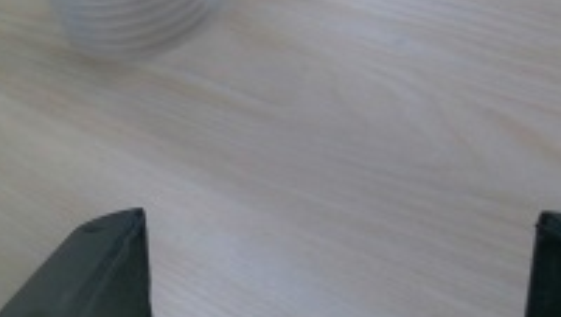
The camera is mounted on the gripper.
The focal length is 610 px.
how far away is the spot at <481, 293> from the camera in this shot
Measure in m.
That's 0.157 metres.
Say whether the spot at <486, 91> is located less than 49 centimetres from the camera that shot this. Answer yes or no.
yes
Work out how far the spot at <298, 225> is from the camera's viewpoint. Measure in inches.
It's 7.1 inches away.
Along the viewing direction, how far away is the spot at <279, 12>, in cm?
That's 25.3 centimetres.
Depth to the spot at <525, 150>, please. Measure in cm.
Looks like 18.6 centimetres.
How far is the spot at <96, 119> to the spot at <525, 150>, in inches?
Estimated: 5.8 inches.
